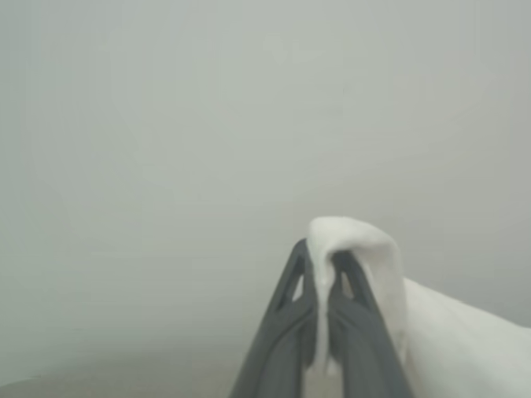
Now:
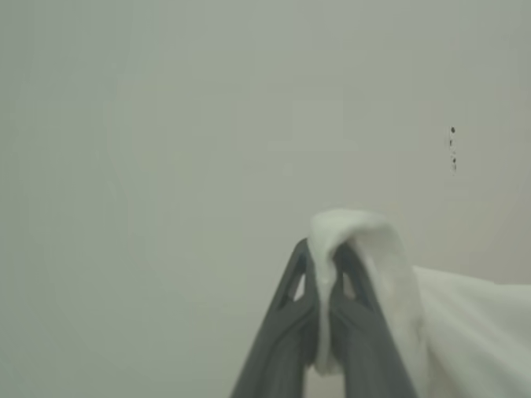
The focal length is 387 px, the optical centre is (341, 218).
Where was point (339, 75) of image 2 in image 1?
out of view
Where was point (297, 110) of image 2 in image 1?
out of view
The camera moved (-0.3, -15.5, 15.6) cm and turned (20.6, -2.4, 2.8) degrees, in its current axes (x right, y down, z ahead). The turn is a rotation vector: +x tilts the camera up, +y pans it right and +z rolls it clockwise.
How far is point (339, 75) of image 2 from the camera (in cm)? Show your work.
Same point in image 1: out of view, so can't triangulate
Depth by eye ≈ 50.3 cm
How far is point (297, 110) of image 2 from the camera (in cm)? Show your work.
Same point in image 1: out of view, so can't triangulate
Depth by eye ≈ 49.3 cm
